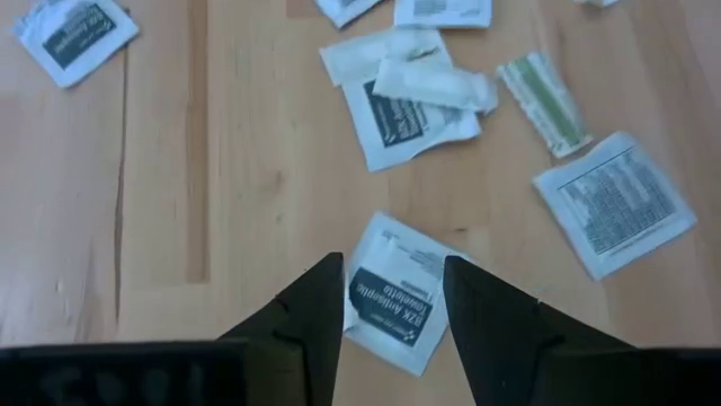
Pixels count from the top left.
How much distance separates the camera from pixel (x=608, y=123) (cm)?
Approx. 17.3 centimeters

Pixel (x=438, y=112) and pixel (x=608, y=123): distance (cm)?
Approx. 8.2 centimeters

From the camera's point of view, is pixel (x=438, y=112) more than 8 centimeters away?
Yes

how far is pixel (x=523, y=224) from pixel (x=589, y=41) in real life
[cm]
Approx. 10.2 centimeters

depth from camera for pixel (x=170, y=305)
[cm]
Approx. 16.6 centimeters

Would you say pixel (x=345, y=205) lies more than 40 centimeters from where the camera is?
No

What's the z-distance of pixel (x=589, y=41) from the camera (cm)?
Approx. 18.2 centimeters

